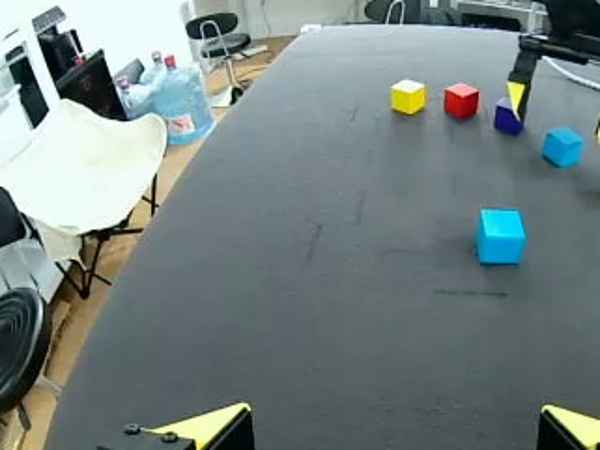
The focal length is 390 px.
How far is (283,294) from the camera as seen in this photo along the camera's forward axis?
29.5cm

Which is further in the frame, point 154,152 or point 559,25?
point 154,152

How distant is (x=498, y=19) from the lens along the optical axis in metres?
2.21

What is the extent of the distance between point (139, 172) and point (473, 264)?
3.993ft

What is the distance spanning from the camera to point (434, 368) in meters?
0.23

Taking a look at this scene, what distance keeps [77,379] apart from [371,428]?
0.794 feet

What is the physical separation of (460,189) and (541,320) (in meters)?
0.15

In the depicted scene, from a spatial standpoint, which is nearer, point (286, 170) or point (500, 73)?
point (286, 170)

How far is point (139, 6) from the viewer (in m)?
2.20

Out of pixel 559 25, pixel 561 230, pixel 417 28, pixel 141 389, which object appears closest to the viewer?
pixel 141 389

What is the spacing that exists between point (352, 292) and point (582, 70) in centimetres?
59.0

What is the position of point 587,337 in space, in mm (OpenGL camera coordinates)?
(196, -76, -210)

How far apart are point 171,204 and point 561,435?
40.6cm

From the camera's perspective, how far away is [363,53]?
63.8 centimetres

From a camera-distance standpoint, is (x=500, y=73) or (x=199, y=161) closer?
(x=199, y=161)

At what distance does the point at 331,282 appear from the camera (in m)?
0.29

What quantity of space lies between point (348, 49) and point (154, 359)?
598mm

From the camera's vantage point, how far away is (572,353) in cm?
20.5

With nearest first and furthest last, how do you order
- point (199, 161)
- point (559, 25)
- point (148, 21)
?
point (559, 25)
point (199, 161)
point (148, 21)

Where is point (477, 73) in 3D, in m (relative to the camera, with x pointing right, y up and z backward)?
(0.254, 0.238, -0.523)

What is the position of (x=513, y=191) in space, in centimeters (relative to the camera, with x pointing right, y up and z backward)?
(19.6, 3.5, -32.8)

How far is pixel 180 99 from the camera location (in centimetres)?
194.3

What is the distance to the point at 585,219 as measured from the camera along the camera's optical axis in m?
0.29
